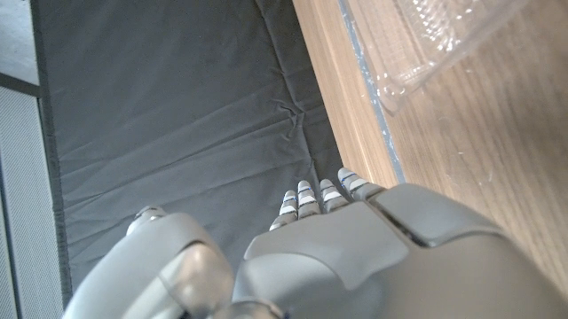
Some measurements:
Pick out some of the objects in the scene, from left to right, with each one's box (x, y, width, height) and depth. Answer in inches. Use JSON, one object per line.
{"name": "black cloth", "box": [34, 0, 308, 290], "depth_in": 22.0}
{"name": "clear plastic tray", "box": [339, 0, 187, 113], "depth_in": 6.4}

